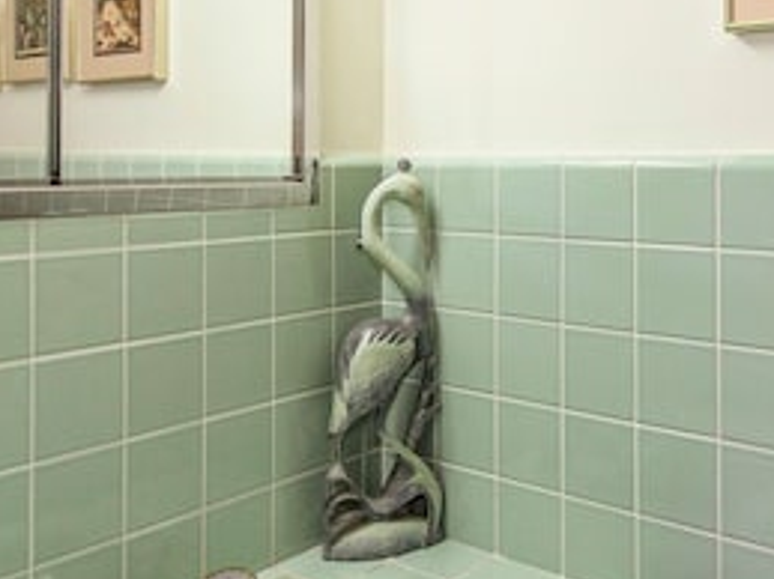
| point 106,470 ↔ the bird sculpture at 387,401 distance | 0.34 metres |
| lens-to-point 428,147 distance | 1.40 metres |
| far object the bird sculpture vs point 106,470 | The bird sculpture |
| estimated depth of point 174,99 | 1.23 metres |
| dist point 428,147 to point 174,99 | 0.34 metres |
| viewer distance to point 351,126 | 1.41 metres |
